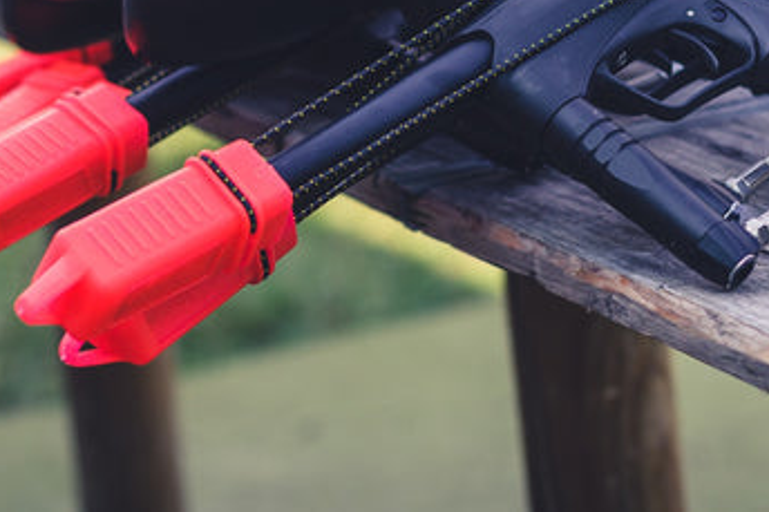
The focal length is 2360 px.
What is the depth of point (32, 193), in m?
1.11
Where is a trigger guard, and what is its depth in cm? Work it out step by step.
Pixel: (665, 43)
Edge pixels: (589, 97), (749, 34)
Span in the image = √((749 - 589)² + (97 - 34)²) = 172 px
Physical span ≈ 8.3 cm
Depth = focal length × physical span / span in the image = 2360 × 8.3 / 172 = 113.9 cm
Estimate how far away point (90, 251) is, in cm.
100.8
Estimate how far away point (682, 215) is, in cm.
106.9
